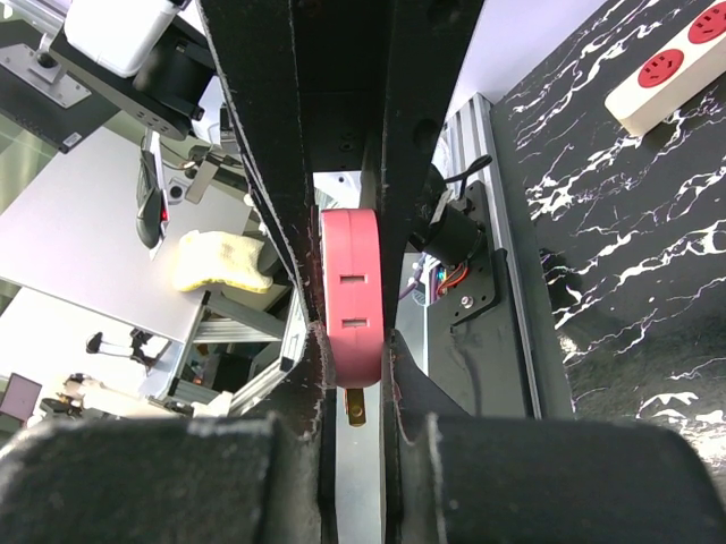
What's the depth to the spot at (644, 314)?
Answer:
Roughly 0.332 m from the viewpoint.
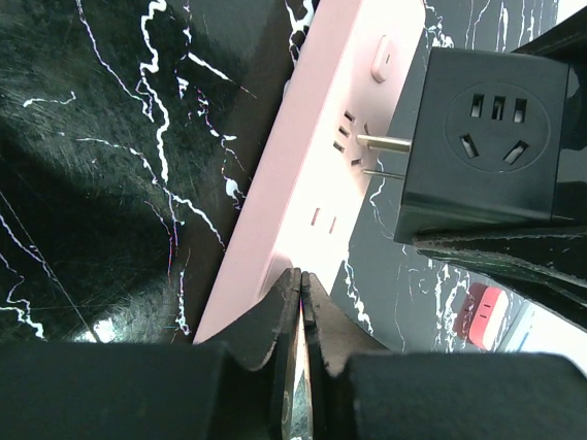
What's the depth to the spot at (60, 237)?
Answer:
Roughly 0.118 m from the viewpoint.
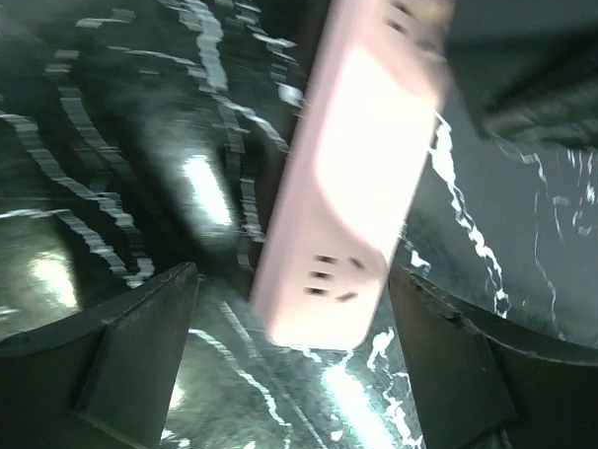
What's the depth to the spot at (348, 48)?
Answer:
Roughly 0.129 m from the viewpoint.
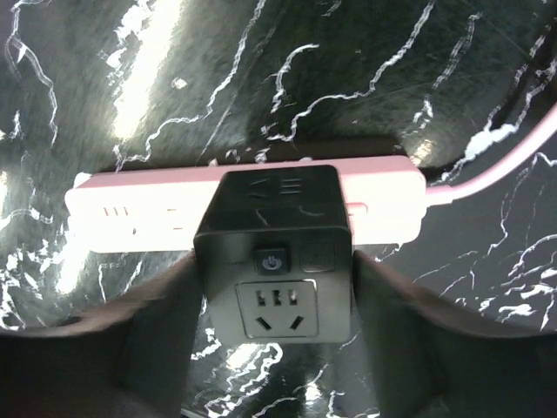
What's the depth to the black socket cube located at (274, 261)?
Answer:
Roughly 0.125 m from the viewpoint.
